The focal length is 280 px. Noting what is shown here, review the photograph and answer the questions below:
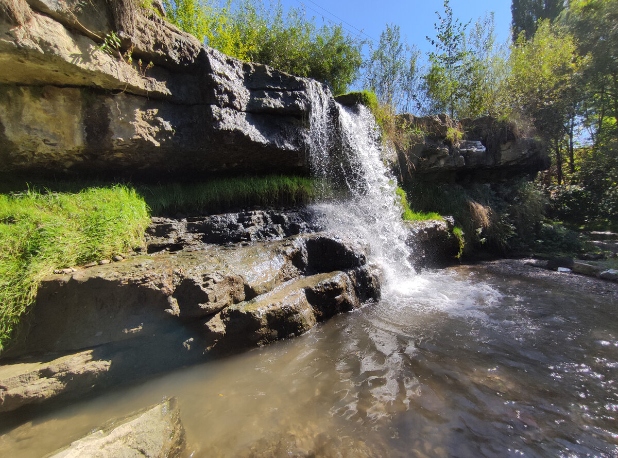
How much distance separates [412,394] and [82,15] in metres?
5.31

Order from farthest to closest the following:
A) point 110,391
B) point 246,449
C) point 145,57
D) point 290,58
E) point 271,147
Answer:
1. point 290,58
2. point 271,147
3. point 145,57
4. point 110,391
5. point 246,449

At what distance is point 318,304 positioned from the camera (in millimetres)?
3346

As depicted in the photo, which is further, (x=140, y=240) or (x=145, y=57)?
(x=145, y=57)

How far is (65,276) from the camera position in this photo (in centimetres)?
242

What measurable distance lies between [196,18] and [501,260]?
966 cm

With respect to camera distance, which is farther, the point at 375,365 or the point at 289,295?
the point at 289,295

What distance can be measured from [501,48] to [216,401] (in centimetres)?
1532

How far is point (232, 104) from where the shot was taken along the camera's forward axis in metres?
4.66

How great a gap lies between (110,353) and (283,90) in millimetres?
4866

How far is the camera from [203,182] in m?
4.91

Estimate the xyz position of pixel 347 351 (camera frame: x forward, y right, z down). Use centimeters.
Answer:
(268, 37, 119)

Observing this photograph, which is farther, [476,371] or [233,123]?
[233,123]

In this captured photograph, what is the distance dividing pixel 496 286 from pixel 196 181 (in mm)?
5566

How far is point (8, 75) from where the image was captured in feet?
10.3

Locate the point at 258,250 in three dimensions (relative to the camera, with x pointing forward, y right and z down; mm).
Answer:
(3406, -619, 270)

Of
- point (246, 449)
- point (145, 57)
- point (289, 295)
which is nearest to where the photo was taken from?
point (246, 449)

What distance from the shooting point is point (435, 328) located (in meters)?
3.12

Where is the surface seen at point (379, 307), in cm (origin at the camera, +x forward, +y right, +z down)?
(370, 94, 106)

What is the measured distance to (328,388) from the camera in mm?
2189

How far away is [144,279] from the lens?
96.3 inches

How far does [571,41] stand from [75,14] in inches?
551

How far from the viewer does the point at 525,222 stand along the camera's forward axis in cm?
802
